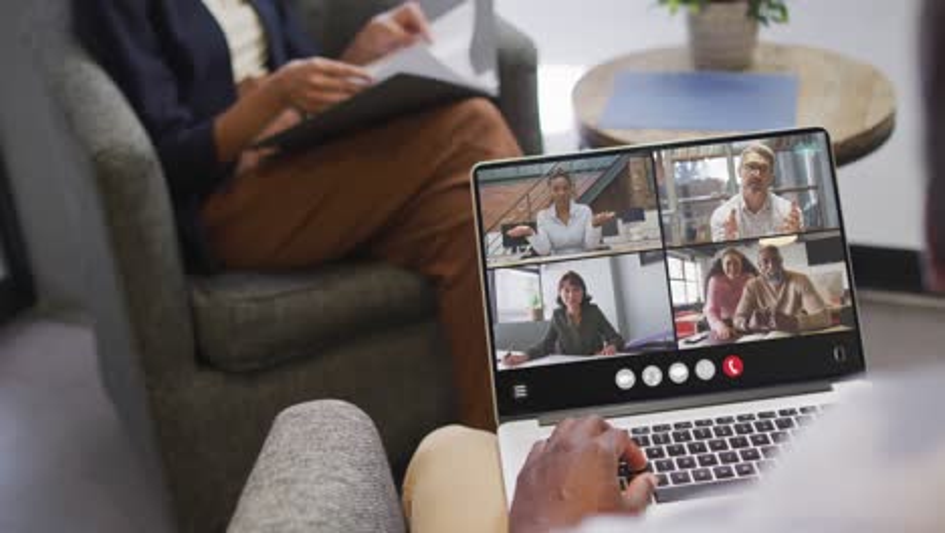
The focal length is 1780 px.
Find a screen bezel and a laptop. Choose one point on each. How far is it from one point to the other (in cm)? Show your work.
Screen bezel: pixel (604, 370), depth ~ 178.2 cm
Laptop: pixel (675, 307), depth ~ 177.8 cm
Gap in the image plane ~ 9.4 cm
Depth gap = 178.2 - 177.8 = 0.4 cm
Distance = sqrt(gap in the image plane**2 + depth gap**2) = sqrt(9.4**2 + 0.4**2) = 9.4 cm
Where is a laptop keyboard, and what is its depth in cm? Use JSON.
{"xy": [715, 451], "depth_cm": 171.7}
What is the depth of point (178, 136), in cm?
244.5
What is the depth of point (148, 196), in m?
2.323
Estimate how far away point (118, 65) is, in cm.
246.7
